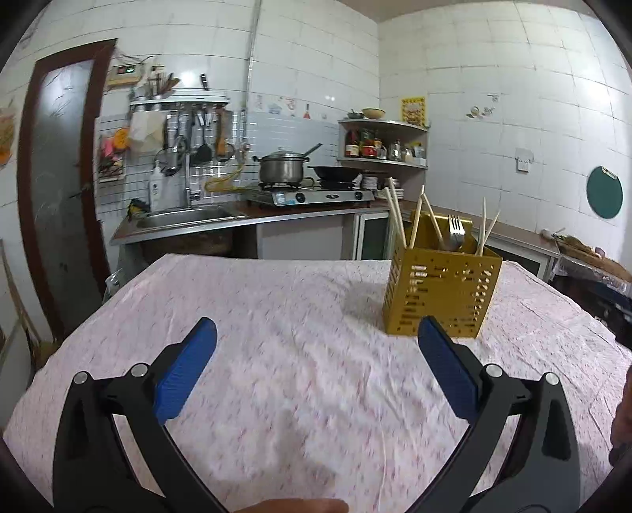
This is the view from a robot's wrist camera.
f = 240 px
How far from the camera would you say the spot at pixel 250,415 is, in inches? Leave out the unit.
7.4
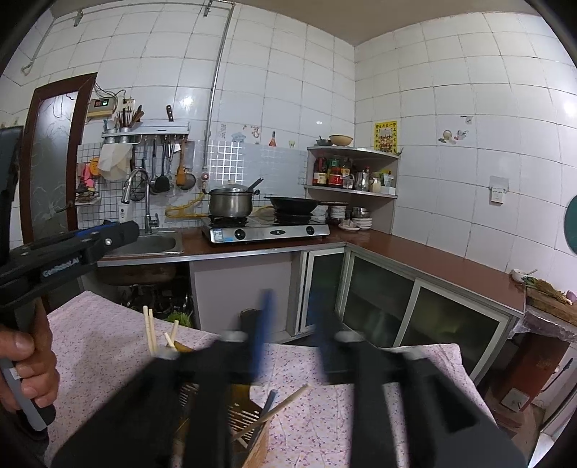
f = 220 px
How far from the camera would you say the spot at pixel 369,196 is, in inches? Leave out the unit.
72.5
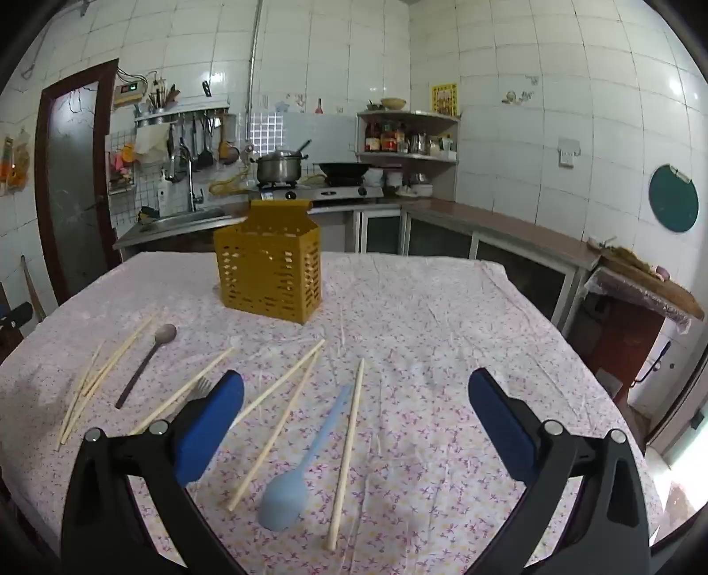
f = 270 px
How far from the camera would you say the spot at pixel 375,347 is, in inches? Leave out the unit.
13.9
